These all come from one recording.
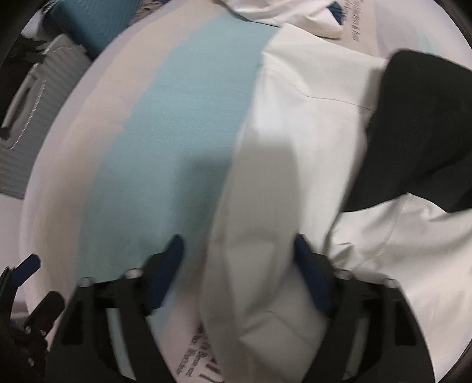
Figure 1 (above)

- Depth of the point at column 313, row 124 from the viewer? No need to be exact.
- 5 inches
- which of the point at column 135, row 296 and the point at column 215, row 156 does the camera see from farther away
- The point at column 215, row 156
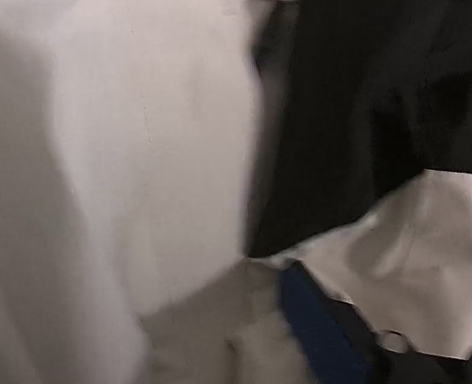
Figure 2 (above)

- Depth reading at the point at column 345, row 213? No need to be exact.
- 4 inches
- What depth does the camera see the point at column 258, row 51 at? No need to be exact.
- 5 inches
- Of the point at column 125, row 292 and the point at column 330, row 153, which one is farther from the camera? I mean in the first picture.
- The point at column 330, row 153
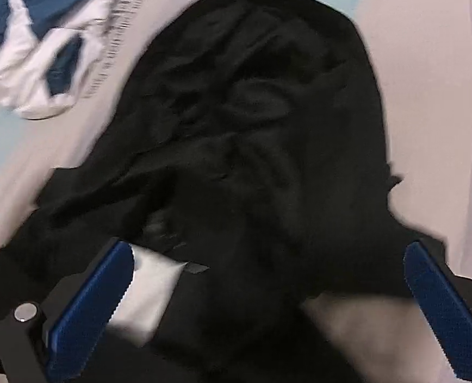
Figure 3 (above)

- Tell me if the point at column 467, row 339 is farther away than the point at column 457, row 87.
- No
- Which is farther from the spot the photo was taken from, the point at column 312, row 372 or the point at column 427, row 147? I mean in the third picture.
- The point at column 427, row 147
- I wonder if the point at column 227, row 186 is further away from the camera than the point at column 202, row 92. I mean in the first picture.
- No
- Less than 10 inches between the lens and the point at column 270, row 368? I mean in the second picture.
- Yes
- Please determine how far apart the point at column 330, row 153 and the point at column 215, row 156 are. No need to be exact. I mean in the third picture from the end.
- 4 inches
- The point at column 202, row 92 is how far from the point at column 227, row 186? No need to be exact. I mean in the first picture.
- 4 inches
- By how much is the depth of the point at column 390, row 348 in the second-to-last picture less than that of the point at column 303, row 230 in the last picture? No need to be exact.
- 7 inches
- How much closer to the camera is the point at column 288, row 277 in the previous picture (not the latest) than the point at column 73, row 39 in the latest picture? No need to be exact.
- 13 inches
